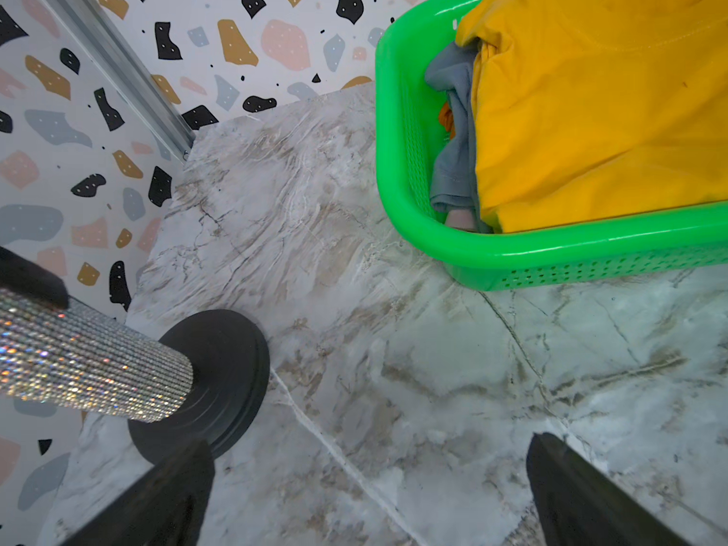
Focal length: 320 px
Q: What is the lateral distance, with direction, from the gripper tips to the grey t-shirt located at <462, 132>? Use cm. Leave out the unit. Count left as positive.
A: -7.0
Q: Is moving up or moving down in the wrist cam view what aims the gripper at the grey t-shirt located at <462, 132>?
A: up
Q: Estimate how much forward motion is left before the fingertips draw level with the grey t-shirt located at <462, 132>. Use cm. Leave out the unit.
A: 20.3
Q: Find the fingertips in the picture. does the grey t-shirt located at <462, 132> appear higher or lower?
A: higher
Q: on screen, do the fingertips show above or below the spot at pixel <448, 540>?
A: above
